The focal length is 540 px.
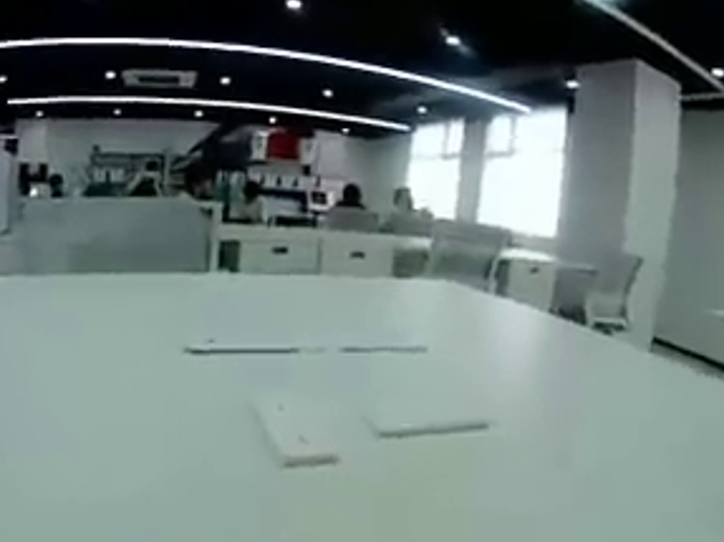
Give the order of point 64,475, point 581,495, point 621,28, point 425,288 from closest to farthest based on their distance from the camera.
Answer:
point 64,475 → point 581,495 → point 425,288 → point 621,28

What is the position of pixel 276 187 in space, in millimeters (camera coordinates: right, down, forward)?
(-995, -1002, 6259)

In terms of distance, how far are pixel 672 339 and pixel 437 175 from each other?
3496 millimetres

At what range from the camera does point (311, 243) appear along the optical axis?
2.713 metres

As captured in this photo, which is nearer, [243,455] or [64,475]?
[64,475]

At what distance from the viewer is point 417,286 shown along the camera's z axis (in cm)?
124.1

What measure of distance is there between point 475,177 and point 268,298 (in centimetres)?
613.5

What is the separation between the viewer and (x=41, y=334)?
22.56 inches

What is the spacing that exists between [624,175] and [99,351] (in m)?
4.449

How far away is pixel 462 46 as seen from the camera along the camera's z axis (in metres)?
4.996

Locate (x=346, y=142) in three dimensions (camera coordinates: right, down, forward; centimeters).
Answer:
(-17.2, -162.3, 660.4)

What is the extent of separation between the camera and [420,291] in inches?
46.15

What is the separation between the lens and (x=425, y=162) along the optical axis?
272.26 inches

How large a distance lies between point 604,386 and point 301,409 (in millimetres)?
382

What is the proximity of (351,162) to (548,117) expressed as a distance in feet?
8.111

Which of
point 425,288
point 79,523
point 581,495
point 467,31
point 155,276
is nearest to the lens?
point 79,523

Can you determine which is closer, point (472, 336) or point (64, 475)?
point (64, 475)

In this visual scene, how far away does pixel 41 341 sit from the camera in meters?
0.540

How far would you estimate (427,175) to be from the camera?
6876 millimetres

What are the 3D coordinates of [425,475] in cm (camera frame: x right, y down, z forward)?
(4.3, 13.4, 33.5)

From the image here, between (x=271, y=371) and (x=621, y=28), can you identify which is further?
(x=621, y=28)

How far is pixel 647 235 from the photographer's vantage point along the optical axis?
13.632 ft

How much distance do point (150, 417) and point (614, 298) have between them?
3.758 meters
